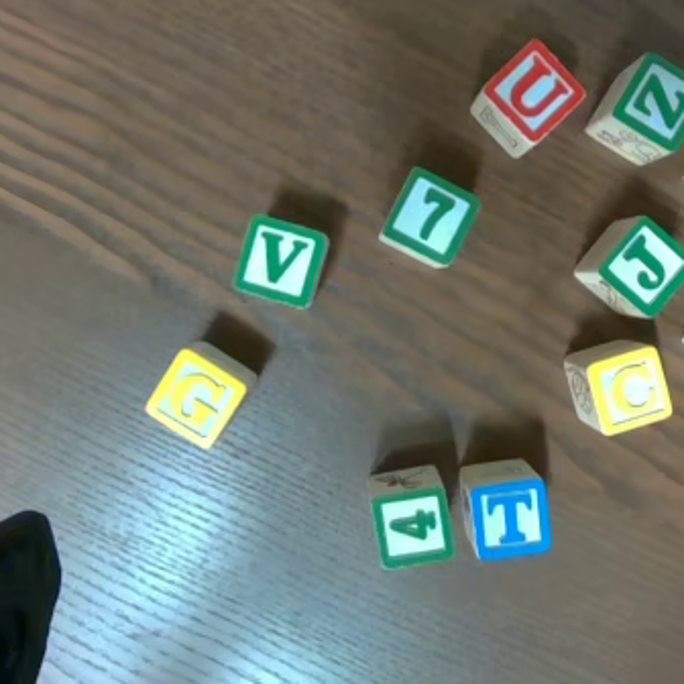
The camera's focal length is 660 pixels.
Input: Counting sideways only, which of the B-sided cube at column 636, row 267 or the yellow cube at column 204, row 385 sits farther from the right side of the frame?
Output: the yellow cube
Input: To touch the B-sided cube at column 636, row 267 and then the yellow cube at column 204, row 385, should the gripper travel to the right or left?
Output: left
